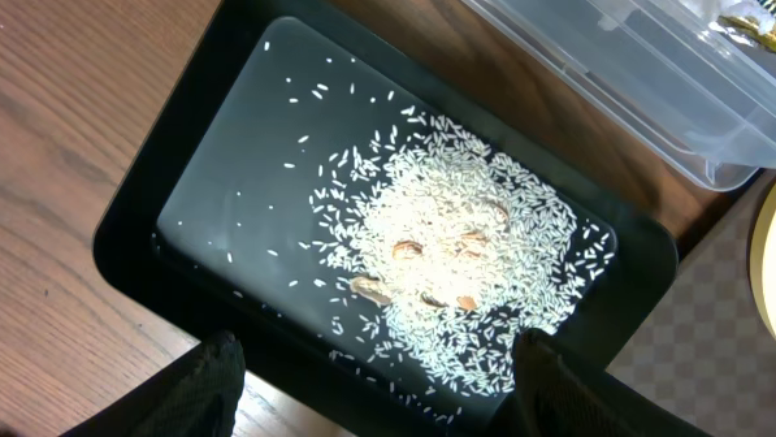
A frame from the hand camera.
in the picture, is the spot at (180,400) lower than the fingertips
Yes.
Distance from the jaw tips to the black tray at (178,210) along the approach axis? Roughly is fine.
160 millimeters.
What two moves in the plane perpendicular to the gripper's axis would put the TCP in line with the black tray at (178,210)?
Left by 120 millimeters / down by 46 millimeters.
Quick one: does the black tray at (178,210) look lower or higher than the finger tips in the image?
Higher.
